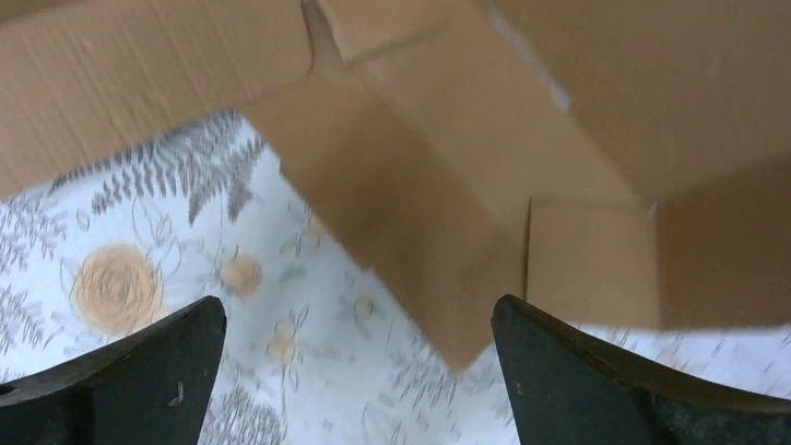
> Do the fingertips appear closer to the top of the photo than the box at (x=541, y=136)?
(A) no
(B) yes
(A)
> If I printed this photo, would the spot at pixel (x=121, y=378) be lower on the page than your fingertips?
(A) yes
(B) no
(A)
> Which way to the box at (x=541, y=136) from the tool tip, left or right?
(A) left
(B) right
(B)
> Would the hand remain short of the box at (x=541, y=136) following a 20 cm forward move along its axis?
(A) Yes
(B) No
(B)
